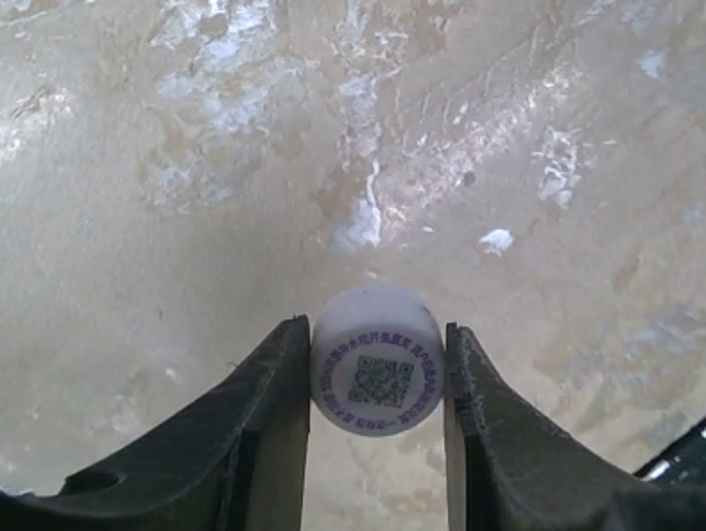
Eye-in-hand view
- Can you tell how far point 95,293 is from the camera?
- About 220 mm.
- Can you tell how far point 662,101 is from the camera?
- About 221 mm.
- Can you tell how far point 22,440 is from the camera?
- About 227 mm.
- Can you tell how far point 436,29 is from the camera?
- About 208 mm.
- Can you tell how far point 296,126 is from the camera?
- About 212 mm.
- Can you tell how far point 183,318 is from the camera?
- About 225 mm.
